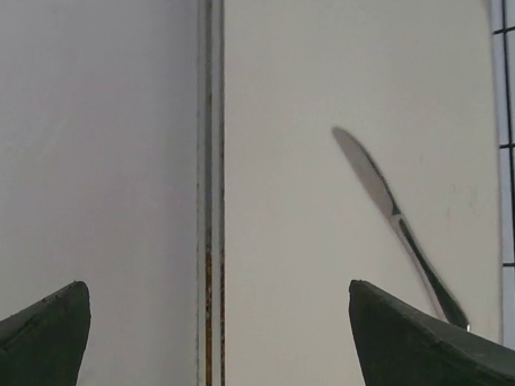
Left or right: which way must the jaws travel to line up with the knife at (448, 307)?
right

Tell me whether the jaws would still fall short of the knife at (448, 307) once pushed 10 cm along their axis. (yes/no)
no

